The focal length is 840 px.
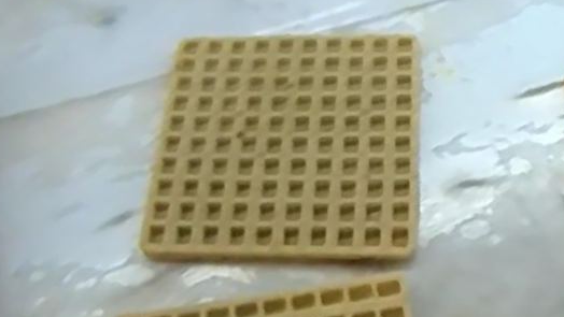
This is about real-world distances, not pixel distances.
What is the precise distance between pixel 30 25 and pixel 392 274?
534 mm

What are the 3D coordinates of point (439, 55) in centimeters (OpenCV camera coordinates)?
(17.1, -11.2, 89.7)

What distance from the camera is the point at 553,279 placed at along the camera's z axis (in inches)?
29.01

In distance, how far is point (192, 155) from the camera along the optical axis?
0.855 meters

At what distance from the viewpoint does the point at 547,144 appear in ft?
2.655

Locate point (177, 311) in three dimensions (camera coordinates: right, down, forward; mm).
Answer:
(-91, 136, 769)

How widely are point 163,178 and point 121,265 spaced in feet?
0.302

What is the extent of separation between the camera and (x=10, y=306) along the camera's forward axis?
0.820 meters

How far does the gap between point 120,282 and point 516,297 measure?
0.366 m

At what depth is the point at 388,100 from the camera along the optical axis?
852 mm

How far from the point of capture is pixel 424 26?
92.0cm

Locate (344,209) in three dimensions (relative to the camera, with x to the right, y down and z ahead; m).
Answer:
(0.060, 0.048, 0.795)

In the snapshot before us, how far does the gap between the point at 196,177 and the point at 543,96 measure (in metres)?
0.359

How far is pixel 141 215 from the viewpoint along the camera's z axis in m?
0.839

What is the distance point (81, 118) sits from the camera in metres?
0.936

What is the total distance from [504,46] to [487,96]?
0.067 m

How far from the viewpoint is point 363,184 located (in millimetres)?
807
